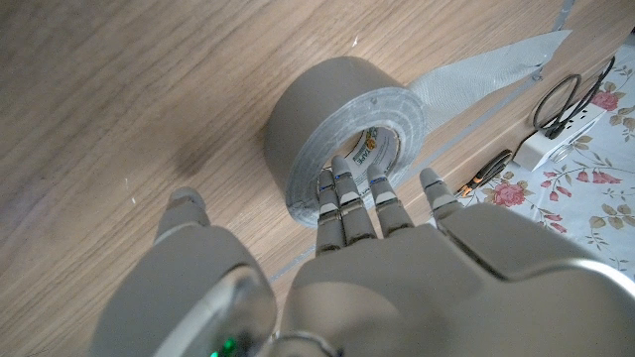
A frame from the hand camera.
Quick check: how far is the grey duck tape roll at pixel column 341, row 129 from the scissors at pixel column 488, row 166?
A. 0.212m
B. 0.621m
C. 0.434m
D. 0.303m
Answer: C
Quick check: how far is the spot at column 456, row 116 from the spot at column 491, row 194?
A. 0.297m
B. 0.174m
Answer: A
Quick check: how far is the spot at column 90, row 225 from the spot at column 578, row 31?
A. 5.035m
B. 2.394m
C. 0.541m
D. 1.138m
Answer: C
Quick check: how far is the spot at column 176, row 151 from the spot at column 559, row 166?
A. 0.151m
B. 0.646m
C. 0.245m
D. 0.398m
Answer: B
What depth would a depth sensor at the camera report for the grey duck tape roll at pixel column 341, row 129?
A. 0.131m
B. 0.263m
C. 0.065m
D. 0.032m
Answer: A
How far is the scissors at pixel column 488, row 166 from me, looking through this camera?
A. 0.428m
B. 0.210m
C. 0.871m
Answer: A
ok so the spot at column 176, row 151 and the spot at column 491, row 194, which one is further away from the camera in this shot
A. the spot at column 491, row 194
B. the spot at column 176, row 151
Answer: A
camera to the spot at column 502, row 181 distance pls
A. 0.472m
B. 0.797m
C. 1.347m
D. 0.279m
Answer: A
